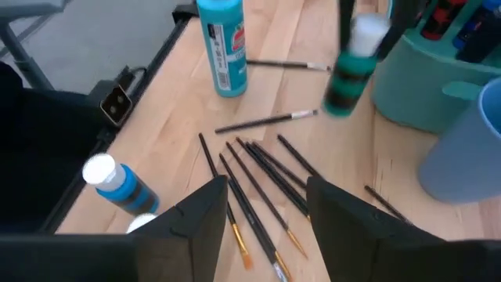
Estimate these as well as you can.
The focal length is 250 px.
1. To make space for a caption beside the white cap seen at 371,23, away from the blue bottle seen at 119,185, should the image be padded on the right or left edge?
right
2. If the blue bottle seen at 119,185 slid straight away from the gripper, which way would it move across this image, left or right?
left
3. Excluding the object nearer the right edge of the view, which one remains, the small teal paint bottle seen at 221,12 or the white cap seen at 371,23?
the small teal paint bottle
